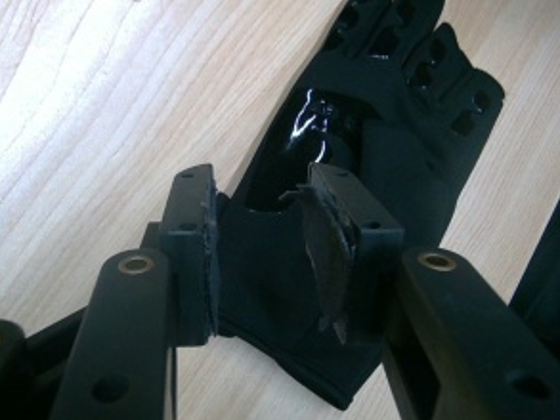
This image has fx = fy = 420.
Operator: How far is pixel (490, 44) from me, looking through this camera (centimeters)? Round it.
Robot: 25
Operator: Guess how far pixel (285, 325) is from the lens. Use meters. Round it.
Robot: 0.17
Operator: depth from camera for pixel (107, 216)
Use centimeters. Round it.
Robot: 17
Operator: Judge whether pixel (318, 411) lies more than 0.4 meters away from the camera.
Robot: Nope
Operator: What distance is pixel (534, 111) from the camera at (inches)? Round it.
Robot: 10
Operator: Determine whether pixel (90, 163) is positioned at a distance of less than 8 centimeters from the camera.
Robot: Nope
